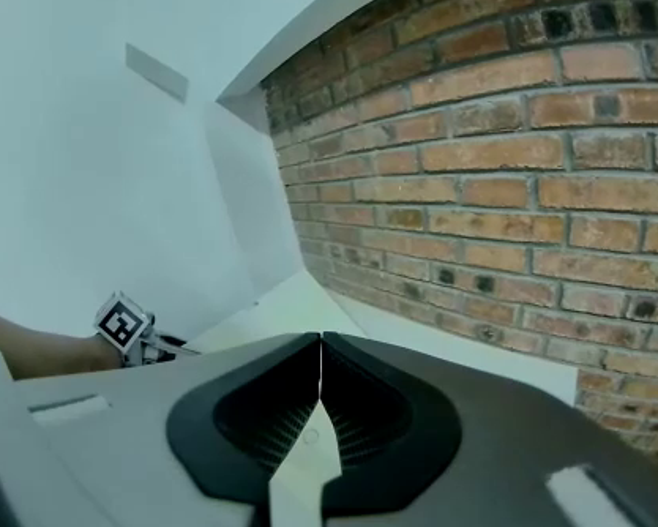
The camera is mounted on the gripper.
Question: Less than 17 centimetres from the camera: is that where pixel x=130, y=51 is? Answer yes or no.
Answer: no

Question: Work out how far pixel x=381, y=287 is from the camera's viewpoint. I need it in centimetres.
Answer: 62.0 centimetres

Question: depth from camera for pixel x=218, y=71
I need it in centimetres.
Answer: 45.1 centimetres

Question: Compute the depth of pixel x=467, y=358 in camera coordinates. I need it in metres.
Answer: 0.448 metres

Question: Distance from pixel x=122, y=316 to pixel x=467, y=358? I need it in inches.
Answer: 24.4 inches

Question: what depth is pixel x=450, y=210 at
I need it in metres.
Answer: 0.394 metres

